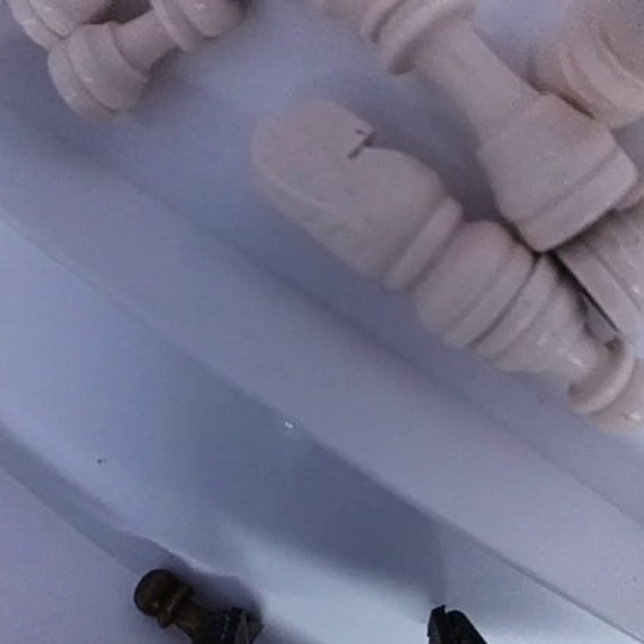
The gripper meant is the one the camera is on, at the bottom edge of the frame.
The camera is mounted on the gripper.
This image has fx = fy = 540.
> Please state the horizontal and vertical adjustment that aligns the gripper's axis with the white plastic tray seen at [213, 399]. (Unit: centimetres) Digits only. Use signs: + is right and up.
[-2.1, 4.2]
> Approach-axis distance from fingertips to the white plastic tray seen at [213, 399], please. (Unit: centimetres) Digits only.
1.7
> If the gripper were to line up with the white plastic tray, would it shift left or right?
left
